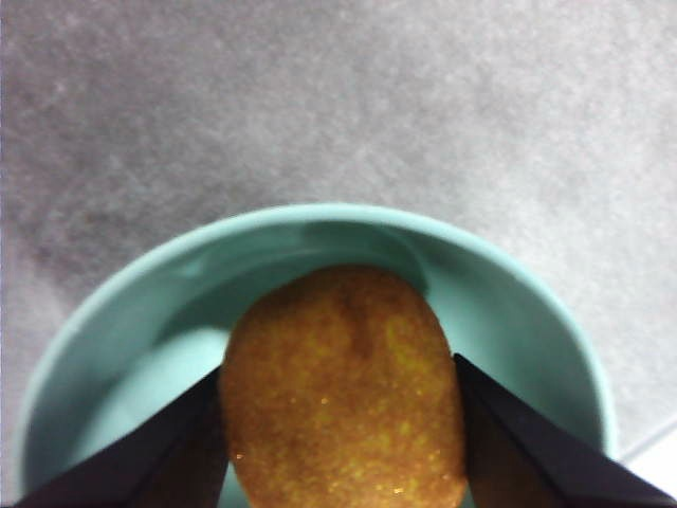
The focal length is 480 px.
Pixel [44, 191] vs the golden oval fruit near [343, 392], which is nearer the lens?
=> the golden oval fruit near [343, 392]
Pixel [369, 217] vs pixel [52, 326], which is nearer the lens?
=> pixel [369, 217]
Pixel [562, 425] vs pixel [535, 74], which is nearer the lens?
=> pixel [562, 425]
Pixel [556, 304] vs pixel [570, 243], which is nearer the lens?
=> pixel [556, 304]
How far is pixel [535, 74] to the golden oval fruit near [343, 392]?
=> 10.4 centimeters
